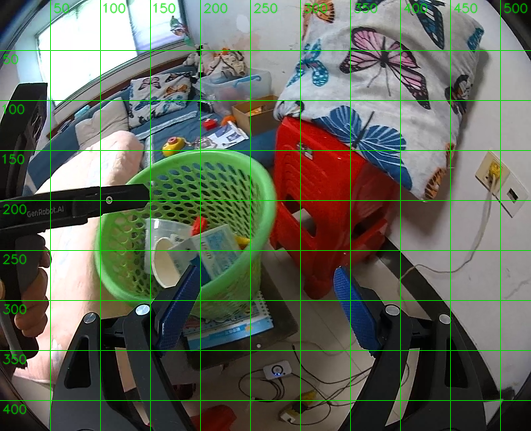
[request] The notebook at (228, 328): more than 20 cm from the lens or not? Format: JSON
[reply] {"answer": true}
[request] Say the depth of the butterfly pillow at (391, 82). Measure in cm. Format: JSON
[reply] {"answer_cm": 28.0}
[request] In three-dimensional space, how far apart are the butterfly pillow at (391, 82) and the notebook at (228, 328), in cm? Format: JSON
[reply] {"answer_cm": 59.1}
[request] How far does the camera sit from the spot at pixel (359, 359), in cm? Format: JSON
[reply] {"answer_cm": 57.9}
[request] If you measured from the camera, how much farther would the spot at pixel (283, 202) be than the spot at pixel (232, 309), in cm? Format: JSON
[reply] {"answer_cm": 31.4}
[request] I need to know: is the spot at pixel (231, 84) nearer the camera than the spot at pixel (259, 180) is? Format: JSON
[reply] {"answer": false}
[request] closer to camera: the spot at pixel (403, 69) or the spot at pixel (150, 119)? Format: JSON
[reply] {"answer": "spot at pixel (403, 69)"}
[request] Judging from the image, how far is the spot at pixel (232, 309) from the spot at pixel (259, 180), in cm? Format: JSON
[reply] {"answer_cm": 22.4}
